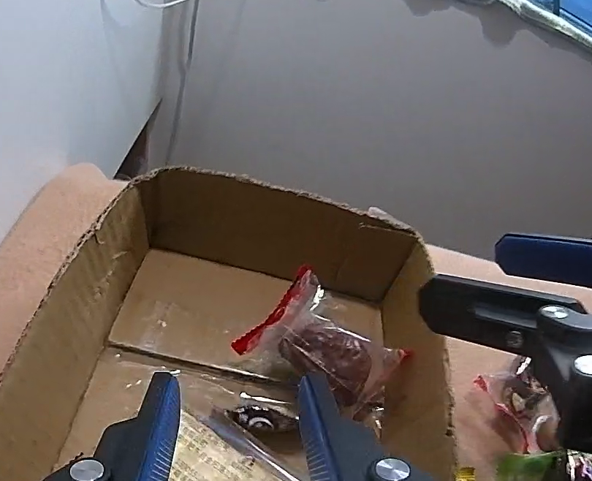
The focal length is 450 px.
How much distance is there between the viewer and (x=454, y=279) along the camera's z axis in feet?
0.44

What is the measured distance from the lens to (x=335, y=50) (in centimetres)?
65.1

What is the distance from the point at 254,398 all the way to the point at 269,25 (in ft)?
1.89

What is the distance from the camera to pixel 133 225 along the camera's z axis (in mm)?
242

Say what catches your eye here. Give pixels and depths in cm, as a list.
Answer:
- open cardboard box (73, 297): 18.5 cm
- blurred green wrapper (528, 465): 21.3 cm
- small dark candy (258, 421): 19.0 cm

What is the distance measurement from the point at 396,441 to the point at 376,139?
0.62 metres

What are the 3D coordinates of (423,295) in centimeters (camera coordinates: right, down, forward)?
(4.2, 1.7, 14.1)

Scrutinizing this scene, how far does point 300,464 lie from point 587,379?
15.9 centimetres

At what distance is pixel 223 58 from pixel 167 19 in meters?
0.11

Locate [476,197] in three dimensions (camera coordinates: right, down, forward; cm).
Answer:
(34.9, -8.6, 81.7)

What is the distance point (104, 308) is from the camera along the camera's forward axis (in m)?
0.22

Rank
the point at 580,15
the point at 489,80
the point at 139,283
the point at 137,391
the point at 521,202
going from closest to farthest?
1. the point at 137,391
2. the point at 139,283
3. the point at 489,80
4. the point at 521,202
5. the point at 580,15

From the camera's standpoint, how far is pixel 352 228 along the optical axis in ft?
0.85

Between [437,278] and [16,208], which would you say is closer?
[437,278]

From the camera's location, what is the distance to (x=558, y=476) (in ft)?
0.65

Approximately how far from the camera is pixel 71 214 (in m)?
0.30

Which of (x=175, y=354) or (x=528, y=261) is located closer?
(x=528, y=261)

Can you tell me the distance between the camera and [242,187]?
25.2cm
